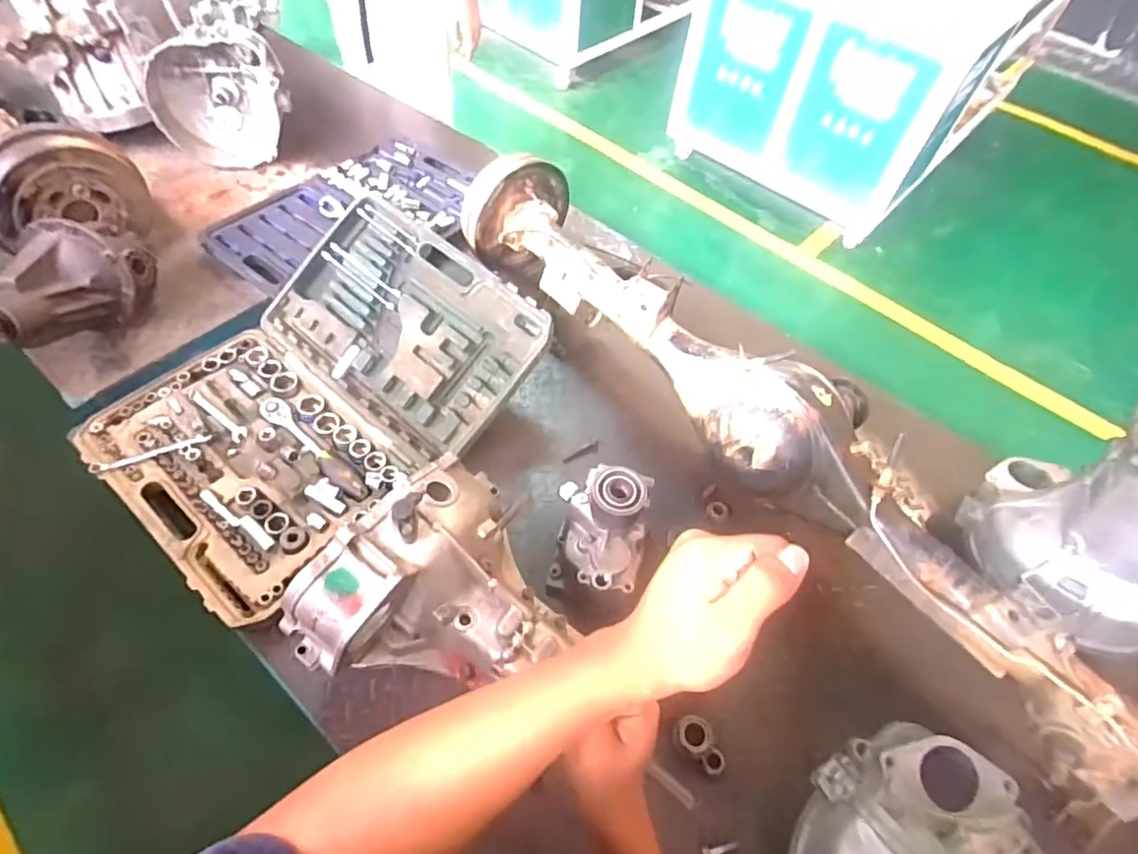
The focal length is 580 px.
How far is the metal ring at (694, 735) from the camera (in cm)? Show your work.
Opposite edges: (695, 715), (695, 756)
Real span: about 5.3 cm
Span in pixels = 756 - 715 = 41 px
Depth = focal length * real span / span in pixels = 580 * 5.3 / 41 = 75.0 cm
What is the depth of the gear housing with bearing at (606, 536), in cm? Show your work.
Opposite edges: (612, 465), (596, 590)
Real span: about 18.0 cm
Span in pixels = sqrt((612 - 596)^2 + (590 - 465)^2) = 126 px
Depth = focal length * real span / span in pixels = 580 * 18.0 / 126 = 82.9 cm
